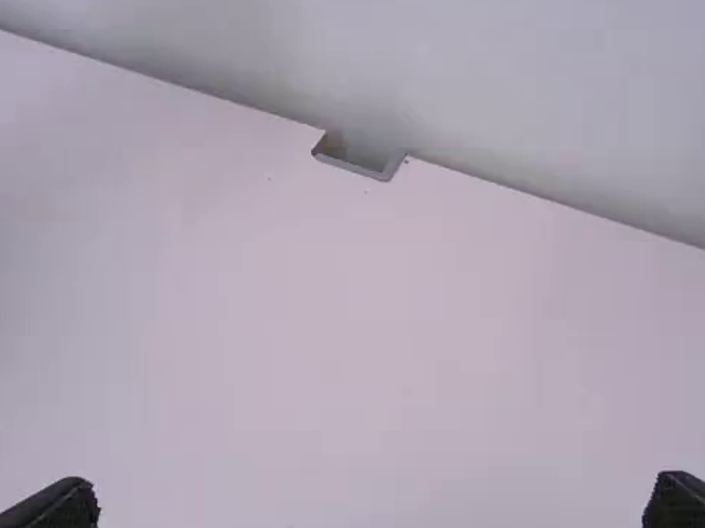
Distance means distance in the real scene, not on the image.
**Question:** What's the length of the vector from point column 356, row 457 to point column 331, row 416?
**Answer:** roughly 1.0 inches

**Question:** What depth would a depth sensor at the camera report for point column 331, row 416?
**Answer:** roughly 12.1 inches

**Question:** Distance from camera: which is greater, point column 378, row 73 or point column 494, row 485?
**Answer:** point column 378, row 73

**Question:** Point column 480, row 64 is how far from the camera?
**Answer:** roughly 14.9 inches

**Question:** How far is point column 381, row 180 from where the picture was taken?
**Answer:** roughly 16.4 inches

